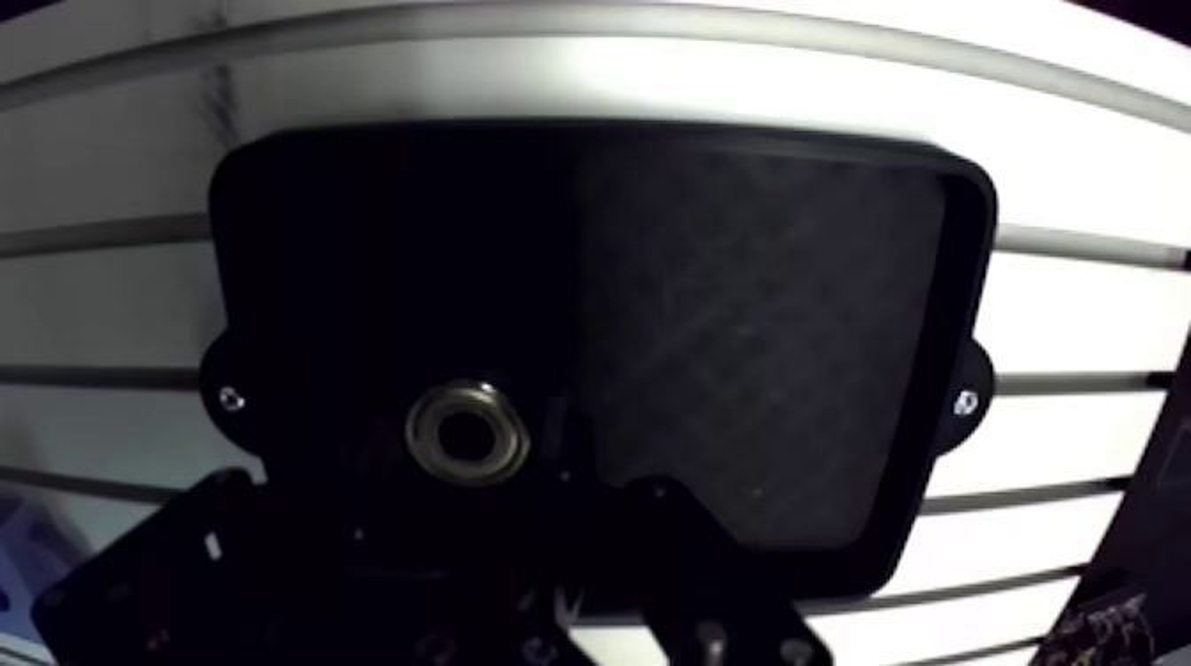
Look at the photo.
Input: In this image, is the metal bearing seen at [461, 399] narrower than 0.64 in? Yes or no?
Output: no
